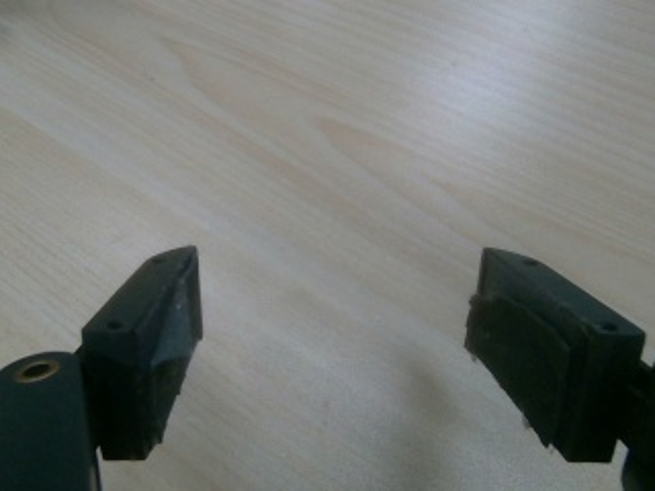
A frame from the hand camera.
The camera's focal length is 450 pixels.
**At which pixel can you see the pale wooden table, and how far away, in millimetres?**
x=324, y=134, 171 millimeters

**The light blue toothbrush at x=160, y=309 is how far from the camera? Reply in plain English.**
This photo doesn't show any light blue toothbrush.

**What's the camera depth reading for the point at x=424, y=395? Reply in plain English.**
Around 125 millimeters.

